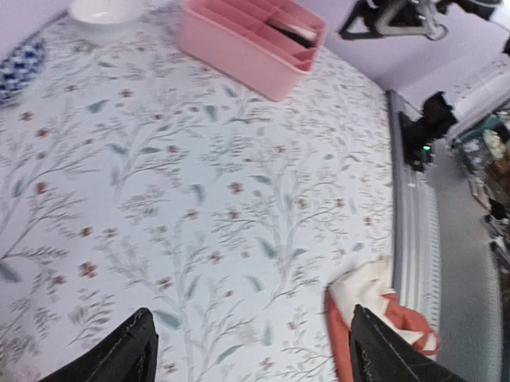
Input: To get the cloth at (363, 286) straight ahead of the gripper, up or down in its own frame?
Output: Down.
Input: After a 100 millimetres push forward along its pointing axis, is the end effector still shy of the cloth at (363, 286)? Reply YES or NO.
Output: YES.
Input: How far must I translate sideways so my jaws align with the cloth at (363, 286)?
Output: 152 millimetres to the right.
